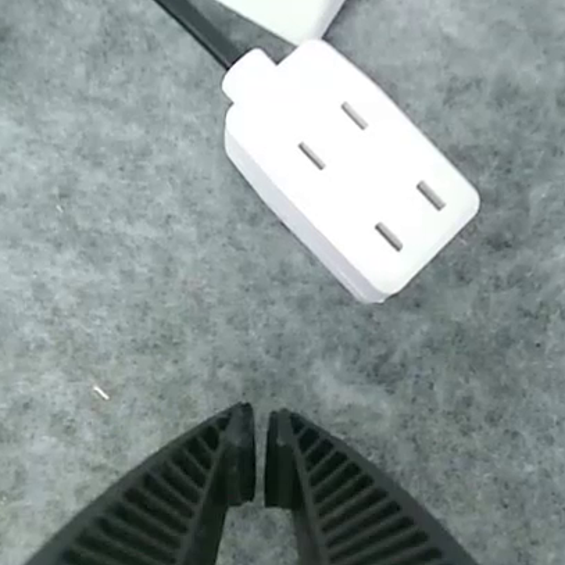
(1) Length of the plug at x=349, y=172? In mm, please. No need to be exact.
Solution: Approx. 58 millimetres
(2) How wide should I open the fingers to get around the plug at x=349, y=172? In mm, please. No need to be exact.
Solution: Approx. 33 millimetres
